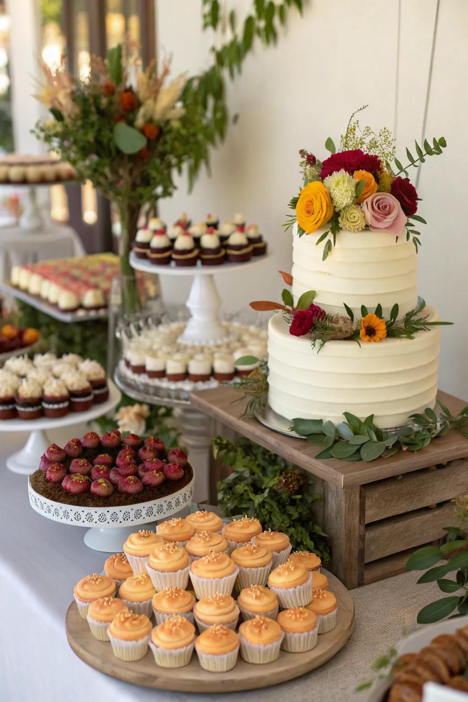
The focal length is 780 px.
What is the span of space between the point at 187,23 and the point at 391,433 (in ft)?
7.03

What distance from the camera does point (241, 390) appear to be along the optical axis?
5.37ft

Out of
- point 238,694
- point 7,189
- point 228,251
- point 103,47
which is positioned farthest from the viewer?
point 7,189

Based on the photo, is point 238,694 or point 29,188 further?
point 29,188

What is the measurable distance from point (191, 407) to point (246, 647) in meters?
1.08

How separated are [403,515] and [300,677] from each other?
40 centimetres

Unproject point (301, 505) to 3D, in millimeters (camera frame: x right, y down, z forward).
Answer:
(120, 273, 1373)

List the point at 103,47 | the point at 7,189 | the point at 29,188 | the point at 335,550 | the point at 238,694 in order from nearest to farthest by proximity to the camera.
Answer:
the point at 238,694 < the point at 335,550 < the point at 29,188 < the point at 103,47 < the point at 7,189

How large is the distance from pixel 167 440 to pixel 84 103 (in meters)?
1.04

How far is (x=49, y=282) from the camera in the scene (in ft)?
10.4

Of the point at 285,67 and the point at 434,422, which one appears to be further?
the point at 285,67

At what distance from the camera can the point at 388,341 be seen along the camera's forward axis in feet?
4.27

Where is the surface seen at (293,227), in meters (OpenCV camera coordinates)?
(0.11, -0.22, 1.39)

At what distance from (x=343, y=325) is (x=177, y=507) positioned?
1.41 ft

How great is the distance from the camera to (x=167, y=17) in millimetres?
3021

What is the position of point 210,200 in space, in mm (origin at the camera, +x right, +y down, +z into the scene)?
(-92, -576, 2982)

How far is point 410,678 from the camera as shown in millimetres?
823

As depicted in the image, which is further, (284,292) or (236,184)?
(236,184)

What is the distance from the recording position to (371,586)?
1.32 metres

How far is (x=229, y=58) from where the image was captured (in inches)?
104

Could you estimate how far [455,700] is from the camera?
0.69 m

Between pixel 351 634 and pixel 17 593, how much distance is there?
1.88ft

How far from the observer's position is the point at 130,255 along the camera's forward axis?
2.30m
